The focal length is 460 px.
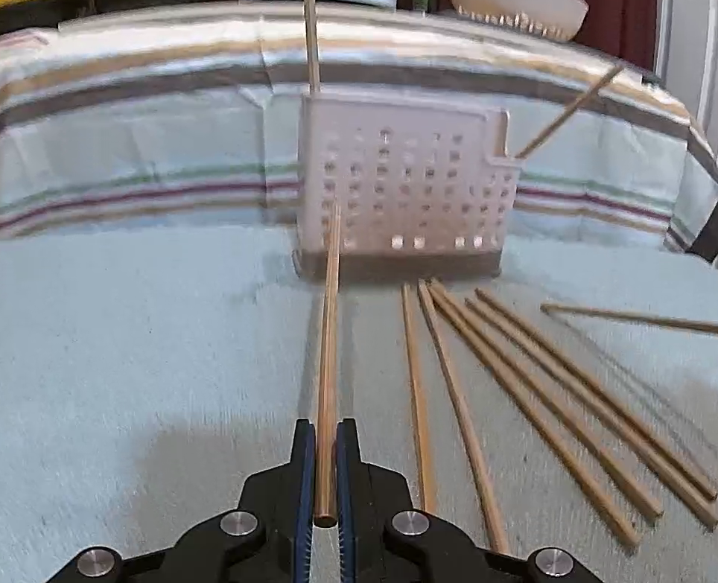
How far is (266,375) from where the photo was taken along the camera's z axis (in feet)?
0.838

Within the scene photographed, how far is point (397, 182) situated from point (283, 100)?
0.765ft

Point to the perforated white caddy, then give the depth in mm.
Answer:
[408, 190], 347 mm

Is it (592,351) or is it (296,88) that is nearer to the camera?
(592,351)

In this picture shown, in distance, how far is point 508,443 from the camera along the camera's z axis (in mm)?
225

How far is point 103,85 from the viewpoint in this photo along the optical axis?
44.7cm

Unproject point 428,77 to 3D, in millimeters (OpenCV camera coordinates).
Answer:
(85, -254, 501)

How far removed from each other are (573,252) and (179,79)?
49.2 centimetres

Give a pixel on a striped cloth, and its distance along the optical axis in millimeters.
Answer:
(177,138), 495 millimeters

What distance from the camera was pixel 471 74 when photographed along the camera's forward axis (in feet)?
1.648

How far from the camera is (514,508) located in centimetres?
18.7

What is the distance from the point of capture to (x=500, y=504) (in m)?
0.189

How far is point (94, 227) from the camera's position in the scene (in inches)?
20.69

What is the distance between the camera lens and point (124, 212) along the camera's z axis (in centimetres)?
52.6

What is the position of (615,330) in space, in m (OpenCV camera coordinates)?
(0.215, 0.029, 0.340)

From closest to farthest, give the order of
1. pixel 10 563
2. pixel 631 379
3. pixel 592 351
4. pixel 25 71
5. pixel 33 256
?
pixel 10 563 → pixel 631 379 → pixel 592 351 → pixel 33 256 → pixel 25 71

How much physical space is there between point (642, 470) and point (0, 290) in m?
0.492

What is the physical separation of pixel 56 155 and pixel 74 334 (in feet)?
1.136

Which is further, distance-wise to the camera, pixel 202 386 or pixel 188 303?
pixel 188 303
